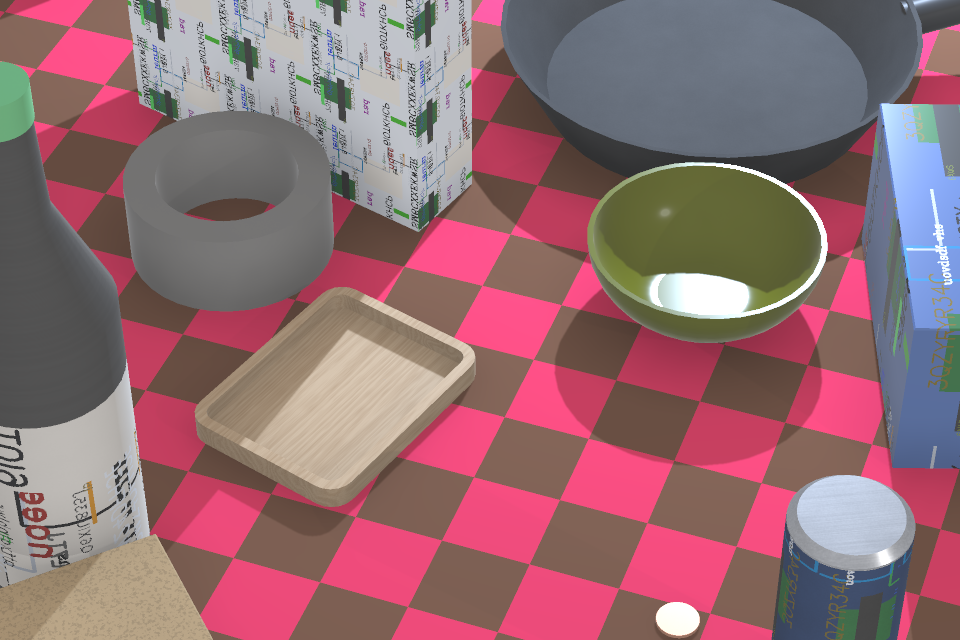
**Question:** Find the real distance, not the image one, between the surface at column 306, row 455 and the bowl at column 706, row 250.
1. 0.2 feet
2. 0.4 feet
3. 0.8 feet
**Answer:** 3

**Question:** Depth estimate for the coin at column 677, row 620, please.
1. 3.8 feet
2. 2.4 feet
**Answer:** 1

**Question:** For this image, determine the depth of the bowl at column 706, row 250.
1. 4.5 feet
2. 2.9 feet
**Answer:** 1

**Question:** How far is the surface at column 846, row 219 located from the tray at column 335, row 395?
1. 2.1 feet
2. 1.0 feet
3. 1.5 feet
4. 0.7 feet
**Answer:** 2

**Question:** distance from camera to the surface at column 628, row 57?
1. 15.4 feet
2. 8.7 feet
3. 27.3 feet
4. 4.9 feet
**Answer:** 4

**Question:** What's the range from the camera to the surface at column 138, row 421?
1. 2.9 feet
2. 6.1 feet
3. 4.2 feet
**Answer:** 3

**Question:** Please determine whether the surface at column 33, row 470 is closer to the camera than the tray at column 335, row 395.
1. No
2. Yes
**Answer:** 2

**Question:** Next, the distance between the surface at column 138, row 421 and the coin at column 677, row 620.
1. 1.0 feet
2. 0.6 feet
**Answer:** 1

